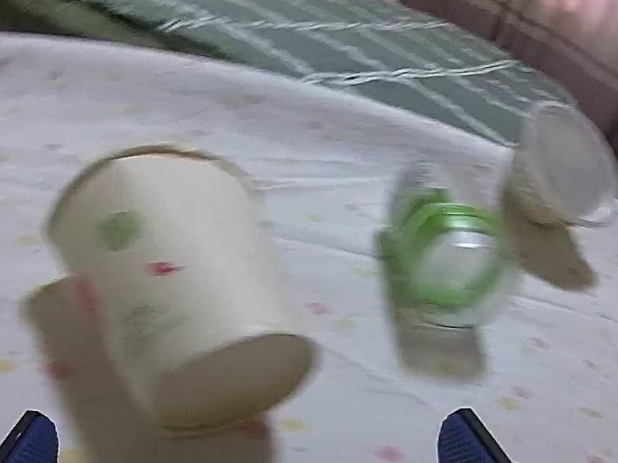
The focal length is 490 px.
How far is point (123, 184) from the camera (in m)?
0.15
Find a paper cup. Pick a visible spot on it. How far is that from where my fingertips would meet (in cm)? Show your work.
Where the fingertips would meet: at (240, 413), depth ≈ 13.1 cm
Paper cup: at (196, 313), depth ≈ 12.5 cm
Ahead = object depth - fingertip depth = 12.5 - 13.1 = -0.6 cm
Right of the fingertips ≈ -1.1 cm
Down from the fingertips ≈ -2.8 cm
Straight-line distance = √(ahead² + right² + down²) = √((-0.6)² + (-1.1)² + (-2.8)²) = 3.1 cm
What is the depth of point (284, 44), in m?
1.02
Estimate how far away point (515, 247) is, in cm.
28.3
